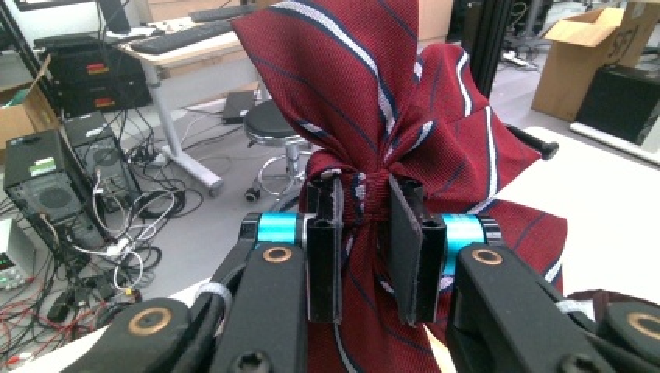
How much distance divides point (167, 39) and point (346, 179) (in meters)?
1.369

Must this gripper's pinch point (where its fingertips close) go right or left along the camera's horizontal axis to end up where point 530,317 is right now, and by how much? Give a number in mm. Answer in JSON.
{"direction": "right", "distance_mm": 21}

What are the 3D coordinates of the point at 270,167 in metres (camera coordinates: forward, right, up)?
(1.712, -0.298, 0.092)

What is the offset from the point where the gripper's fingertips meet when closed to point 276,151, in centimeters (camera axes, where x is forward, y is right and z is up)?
(176.8, -30.3, 19.5)

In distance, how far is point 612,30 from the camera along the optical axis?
5.633 feet

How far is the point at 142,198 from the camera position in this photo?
1.499 m

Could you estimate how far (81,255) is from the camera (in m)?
1.225

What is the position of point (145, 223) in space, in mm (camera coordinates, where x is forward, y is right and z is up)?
(1414, -772, -159)

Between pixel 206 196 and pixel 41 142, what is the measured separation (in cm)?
63.5

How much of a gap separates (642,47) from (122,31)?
2732 millimetres

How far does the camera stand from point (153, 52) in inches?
44.50

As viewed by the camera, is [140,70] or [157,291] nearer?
[157,291]

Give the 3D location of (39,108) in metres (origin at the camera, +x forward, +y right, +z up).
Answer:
(1.936, -1.675, 0.448)

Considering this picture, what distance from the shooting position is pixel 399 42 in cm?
8.6

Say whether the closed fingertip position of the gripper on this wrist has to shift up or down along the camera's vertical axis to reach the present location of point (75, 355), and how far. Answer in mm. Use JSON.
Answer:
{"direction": "down", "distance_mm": 158}

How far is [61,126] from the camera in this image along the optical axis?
1.411 metres

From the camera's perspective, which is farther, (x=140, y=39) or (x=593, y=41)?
(x=593, y=41)

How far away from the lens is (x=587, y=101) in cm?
187.1

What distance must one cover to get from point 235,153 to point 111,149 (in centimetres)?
64.2

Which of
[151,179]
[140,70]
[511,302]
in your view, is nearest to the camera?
[511,302]

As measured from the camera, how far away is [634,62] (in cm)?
201.0

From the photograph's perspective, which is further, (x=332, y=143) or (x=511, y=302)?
(x=332, y=143)

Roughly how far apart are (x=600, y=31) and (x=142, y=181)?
2448 mm

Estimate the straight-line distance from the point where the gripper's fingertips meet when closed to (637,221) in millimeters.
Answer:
491

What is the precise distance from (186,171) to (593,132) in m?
2.216

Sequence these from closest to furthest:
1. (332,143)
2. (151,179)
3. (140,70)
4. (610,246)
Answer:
(332,143), (610,246), (151,179), (140,70)

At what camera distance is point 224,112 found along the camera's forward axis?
224.0 cm
